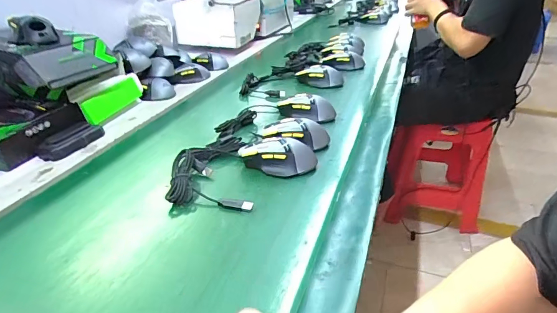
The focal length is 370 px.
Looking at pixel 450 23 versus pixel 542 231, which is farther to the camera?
pixel 450 23

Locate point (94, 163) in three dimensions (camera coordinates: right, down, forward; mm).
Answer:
(-287, 11, 576)

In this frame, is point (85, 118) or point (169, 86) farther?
point (169, 86)

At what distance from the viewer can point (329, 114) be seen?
714 mm

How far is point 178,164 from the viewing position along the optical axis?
1.754 feet

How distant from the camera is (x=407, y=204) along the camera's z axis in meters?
1.49

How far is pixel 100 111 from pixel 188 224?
1.131 ft

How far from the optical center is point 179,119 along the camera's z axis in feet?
2.37

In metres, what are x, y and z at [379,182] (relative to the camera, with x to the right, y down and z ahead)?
(0.144, 0.037, 0.529)

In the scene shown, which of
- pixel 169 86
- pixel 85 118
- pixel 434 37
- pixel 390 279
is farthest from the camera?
pixel 434 37

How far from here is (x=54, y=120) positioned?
60.7 centimetres

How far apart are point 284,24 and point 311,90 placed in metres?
0.62

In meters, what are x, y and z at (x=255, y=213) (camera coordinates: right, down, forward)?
(-0.030, 0.073, 0.474)

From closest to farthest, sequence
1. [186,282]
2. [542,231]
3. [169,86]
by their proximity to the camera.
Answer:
[542,231] → [186,282] → [169,86]

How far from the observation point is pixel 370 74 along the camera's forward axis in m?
1.00

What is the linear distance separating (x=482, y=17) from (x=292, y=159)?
93.8cm

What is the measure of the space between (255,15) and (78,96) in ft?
2.29

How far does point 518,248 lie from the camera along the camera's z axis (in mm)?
308

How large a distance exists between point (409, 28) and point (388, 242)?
2.611ft

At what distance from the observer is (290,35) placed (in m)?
1.33

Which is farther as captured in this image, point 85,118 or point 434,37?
point 434,37

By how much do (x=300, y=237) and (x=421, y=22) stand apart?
45.18 inches

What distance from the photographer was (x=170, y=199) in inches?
18.87
